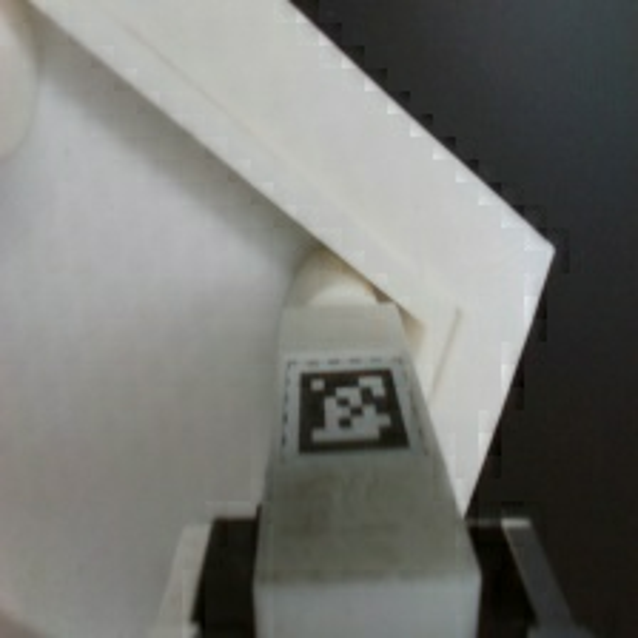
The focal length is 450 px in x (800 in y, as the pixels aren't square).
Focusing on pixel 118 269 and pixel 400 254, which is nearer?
pixel 400 254

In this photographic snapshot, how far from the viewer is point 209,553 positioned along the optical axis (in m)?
0.078

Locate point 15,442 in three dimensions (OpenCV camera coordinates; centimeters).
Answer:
(-10.5, 2.5, 15.3)

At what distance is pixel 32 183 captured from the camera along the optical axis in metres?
0.138

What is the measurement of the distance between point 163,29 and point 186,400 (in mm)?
73

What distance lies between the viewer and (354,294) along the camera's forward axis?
0.126 metres

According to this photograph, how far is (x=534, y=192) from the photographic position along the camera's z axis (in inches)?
5.97

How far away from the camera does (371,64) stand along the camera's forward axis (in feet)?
0.460

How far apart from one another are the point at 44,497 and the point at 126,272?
5.7 centimetres

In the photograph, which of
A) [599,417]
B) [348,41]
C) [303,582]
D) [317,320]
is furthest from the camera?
[599,417]

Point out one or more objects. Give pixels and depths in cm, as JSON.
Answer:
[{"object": "held leg", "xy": [343, 414], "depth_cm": 8.2}, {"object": "round socket", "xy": [348, 286], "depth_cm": 12.6}]

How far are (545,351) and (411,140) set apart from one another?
0.081m

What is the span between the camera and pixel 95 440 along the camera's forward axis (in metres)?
0.155

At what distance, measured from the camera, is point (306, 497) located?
0.070 meters

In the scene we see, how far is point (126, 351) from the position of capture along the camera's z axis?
150mm

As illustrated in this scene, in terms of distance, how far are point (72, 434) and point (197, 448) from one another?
0.137 feet

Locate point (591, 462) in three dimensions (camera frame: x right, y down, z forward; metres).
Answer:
(0.102, 0.032, 0.173)
